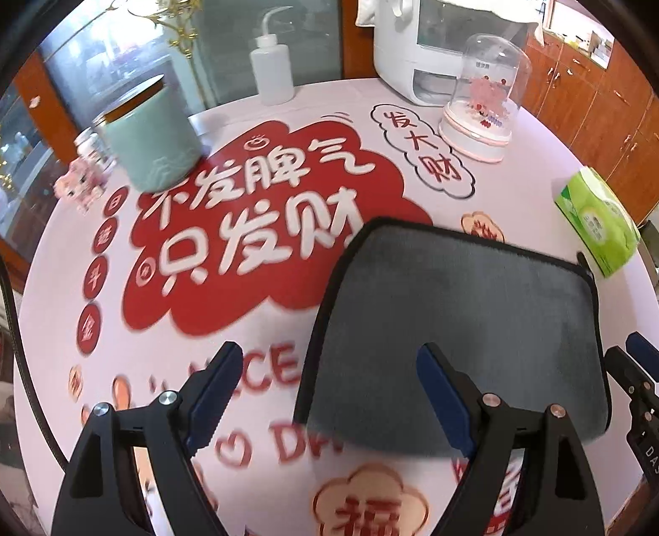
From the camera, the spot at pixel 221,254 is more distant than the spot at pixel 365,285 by 37 millimeters.
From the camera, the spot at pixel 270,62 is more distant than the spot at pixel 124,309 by 102 millimeters.
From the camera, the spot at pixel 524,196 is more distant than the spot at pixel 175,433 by 199 millimeters.
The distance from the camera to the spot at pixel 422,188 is 256 millimeters.
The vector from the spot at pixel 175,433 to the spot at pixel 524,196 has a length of 382 millimeters.
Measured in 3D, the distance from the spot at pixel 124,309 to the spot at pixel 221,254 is 124 millimeters.
